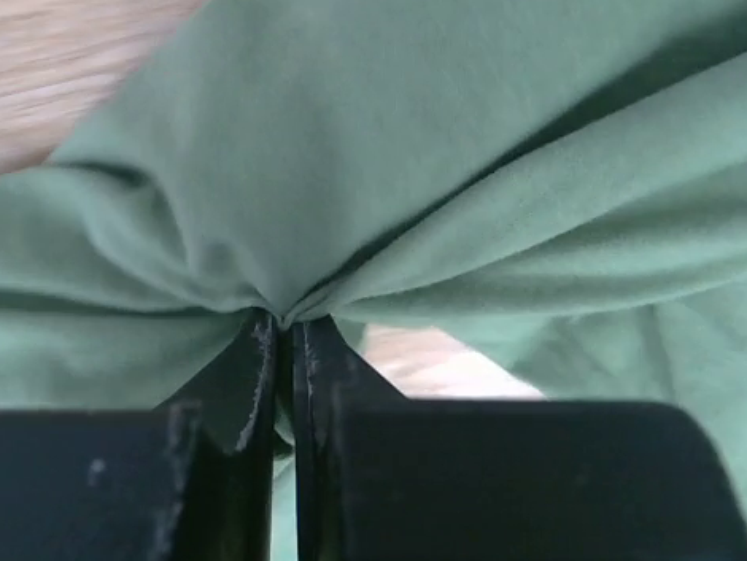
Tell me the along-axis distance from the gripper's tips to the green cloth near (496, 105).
For the fingertips to be even with the green cloth near (496, 105), the arm must advance 2.5 centimeters.
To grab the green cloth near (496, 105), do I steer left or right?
The green cloth near (496, 105) lies to the gripper's right.
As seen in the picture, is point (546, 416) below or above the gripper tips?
Point (546, 416) appears below the gripper tips in the picture.
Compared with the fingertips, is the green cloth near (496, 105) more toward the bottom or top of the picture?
The green cloth near (496, 105) is nearer the top of the picture than the fingertips.
